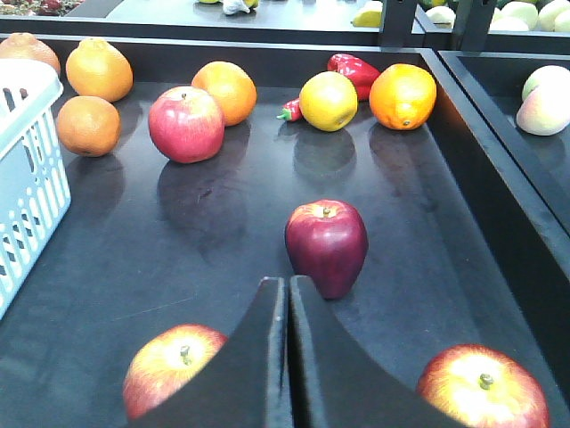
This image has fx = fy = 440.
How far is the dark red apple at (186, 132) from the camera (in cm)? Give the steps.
Real span ≈ 9.7 cm
Edges: (186, 86), (186, 162)
Apparent span = 162 − 86 = 76 px
Distance = focal length × real span / apparent span = 440 × 9.7 / 76 = 56.2 cm
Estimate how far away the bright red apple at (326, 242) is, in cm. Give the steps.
Real span ≈ 8.8 cm
Edges: (314, 202), (343, 295)
Apparent span = √((343 − 314)² + (295 − 202)²) = 97 px
Distance = focal length × real span / apparent span = 440 × 8.8 / 97 = 39.9 cm
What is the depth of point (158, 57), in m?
0.785
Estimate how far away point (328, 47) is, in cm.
77.4
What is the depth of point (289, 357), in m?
0.109
